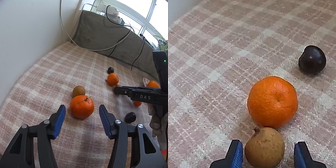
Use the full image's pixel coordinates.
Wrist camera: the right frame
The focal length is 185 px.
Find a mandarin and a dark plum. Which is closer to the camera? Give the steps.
Mandarin: at (272, 101), depth: about 12.3 cm
Dark plum: at (312, 59), depth: about 15.2 cm
Compare the depths: 12.3 < 15.2
Closer to the camera: mandarin
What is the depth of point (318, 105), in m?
0.15
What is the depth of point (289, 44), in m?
0.18
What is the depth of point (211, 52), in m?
0.20
